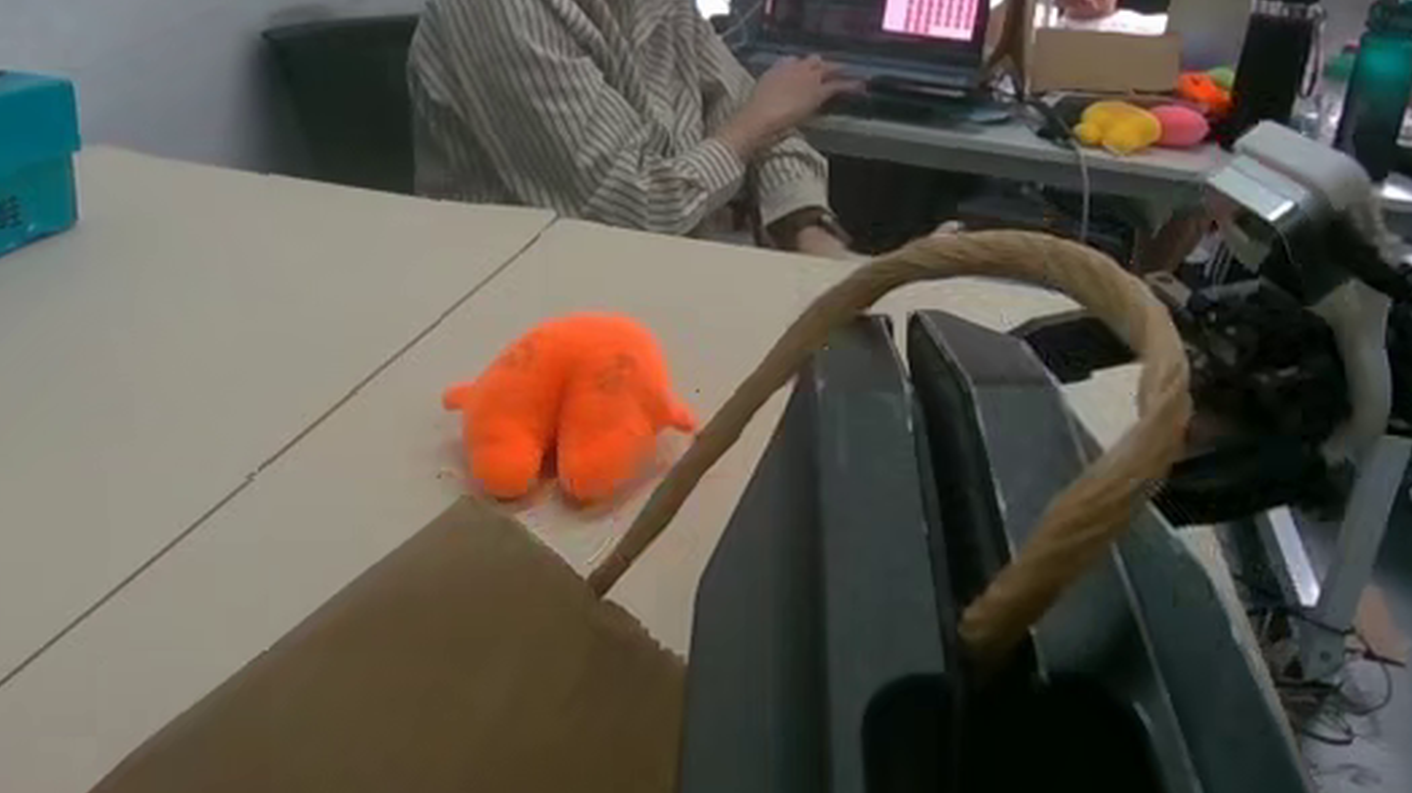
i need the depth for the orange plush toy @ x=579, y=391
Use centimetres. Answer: 48.3
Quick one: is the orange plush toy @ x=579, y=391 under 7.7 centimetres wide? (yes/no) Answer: No.
